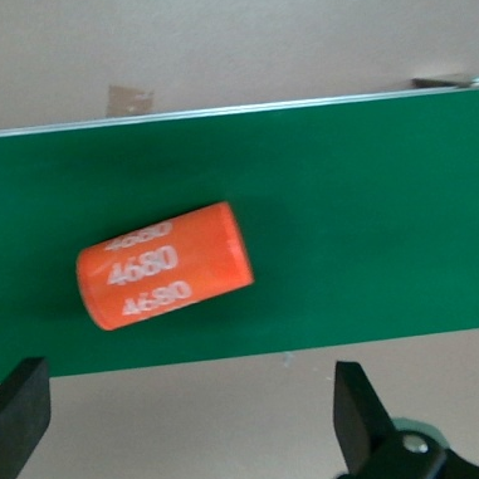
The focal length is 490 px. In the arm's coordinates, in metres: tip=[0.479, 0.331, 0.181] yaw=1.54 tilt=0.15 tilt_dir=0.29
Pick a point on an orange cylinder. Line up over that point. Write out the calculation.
Orange cylinder: at (165, 267)
Spot straight below the gripper: (197, 278)
Offset right in the image ≈ -0.015 m
Offset up in the image ≈ 0.006 m
Image right, in the arm's axes = (cos(yaw), sin(yaw)) = (cos(1.54), sin(1.54)) = (0.031, 1.000)
Image up, in the arm's axes = (-sin(yaw), cos(yaw)) = (-1.000, 0.031)
Move = offset right × image right + offset up × image up = -0.015 × (0.031, 1.000) + 0.006 × (-1.000, 0.031) = (-0.006, -0.015) m
Target = tip + move = (0.479, 0.331) + (-0.006, -0.015) = (0.473, 0.316) m
Distance to move = √((-0.006)² + (-0.015)²) = 0.016 m
Lined up before the move (within 0.02 m)? 0.016 < 0.02, so yes
